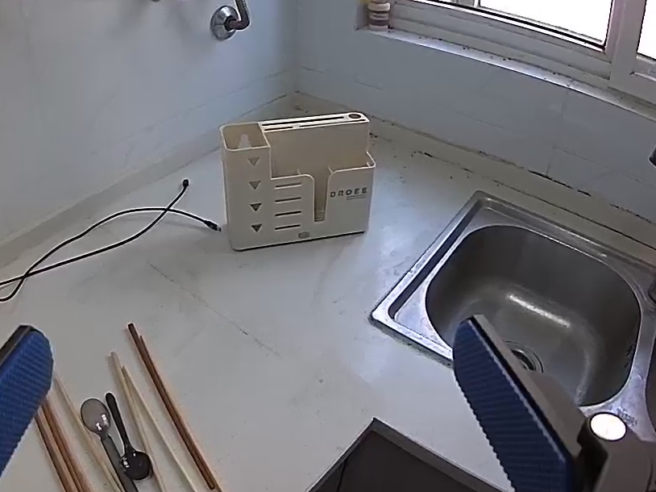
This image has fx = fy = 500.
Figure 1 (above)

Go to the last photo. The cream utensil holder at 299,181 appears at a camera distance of 67.2 cm.
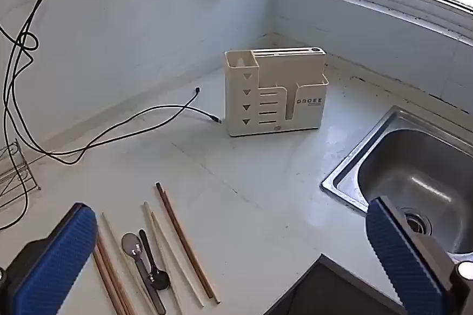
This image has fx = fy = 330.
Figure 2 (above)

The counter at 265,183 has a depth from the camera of 60.7 cm.
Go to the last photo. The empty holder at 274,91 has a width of 21.4 cm.
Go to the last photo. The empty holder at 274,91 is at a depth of 65.9 cm.
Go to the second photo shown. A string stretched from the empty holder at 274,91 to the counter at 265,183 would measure 18.3 cm.
